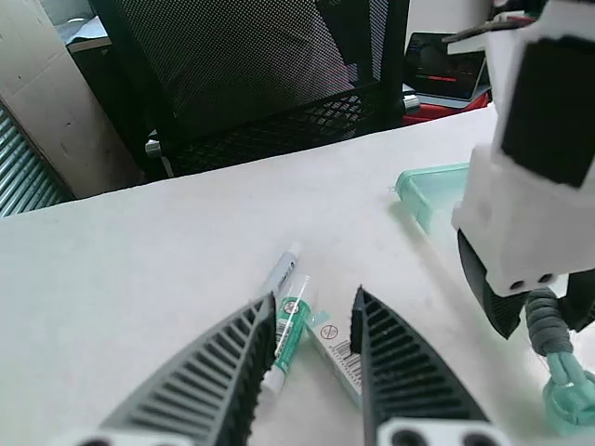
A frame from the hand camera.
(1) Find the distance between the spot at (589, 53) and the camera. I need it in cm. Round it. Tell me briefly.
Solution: Measured from the camera, the spot at (589, 53) is 9 centimeters away.
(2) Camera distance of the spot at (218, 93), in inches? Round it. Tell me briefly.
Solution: In this image, the depth of the spot at (218, 93) is roughly 28 inches.
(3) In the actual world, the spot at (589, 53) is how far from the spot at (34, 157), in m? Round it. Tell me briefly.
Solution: The spot at (589, 53) and the spot at (34, 157) sit about 1.08 meters from each other.
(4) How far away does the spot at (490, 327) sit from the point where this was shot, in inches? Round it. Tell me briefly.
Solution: In this image, the depth of the spot at (490, 327) is roughly 9 inches.
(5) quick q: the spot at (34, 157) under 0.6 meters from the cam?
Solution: no
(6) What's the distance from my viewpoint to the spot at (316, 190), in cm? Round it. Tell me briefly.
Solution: From where the picture was taken, the spot at (316, 190) is about 38 centimeters away.
